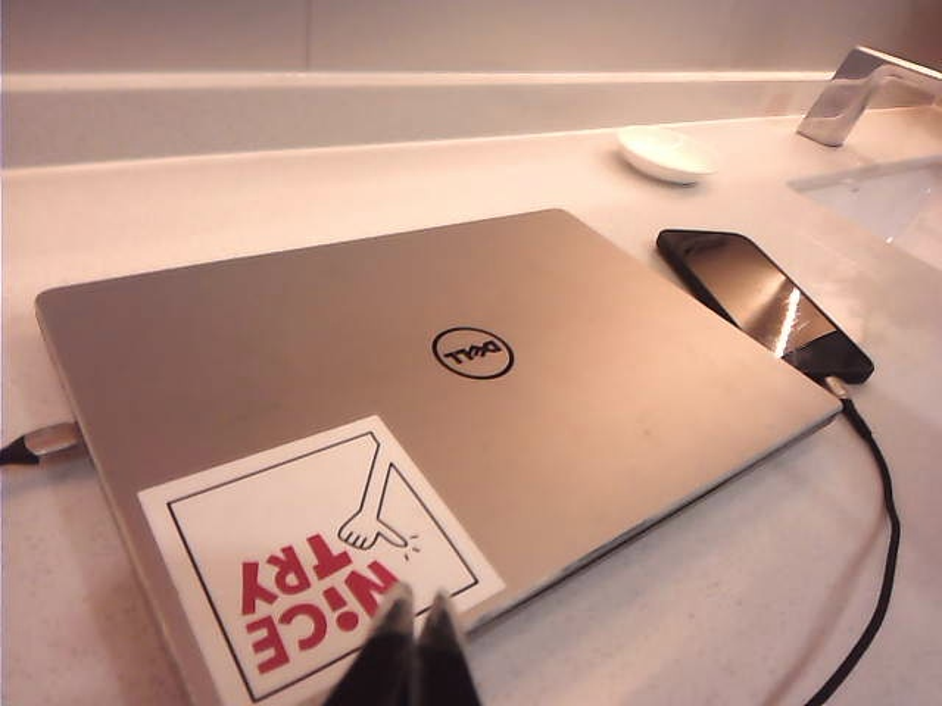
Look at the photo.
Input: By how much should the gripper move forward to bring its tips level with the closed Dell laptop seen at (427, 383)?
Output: 0.19 m
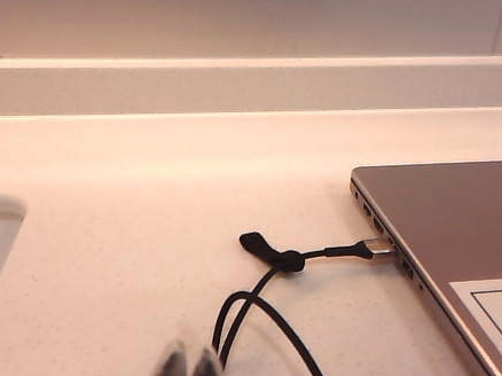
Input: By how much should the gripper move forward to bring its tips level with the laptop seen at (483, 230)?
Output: 0.19 m
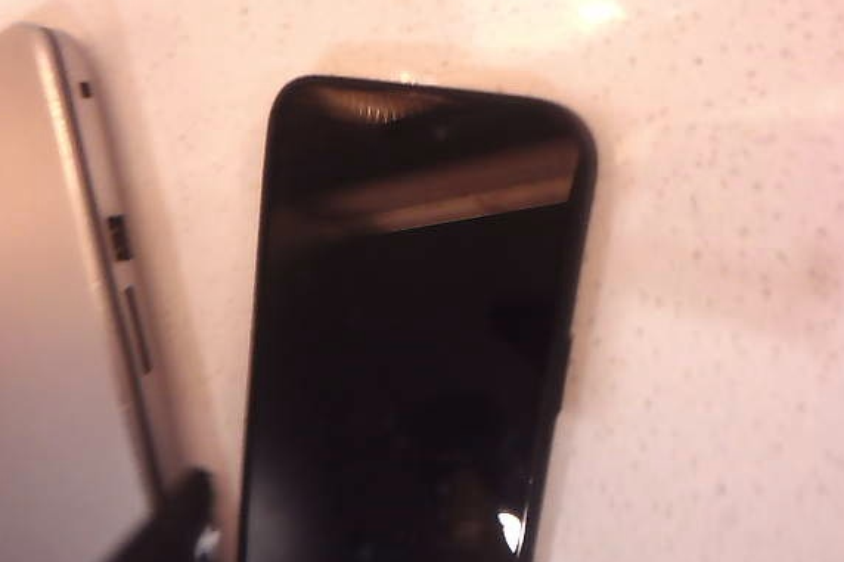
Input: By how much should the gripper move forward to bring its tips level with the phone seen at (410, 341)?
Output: 0.06 m
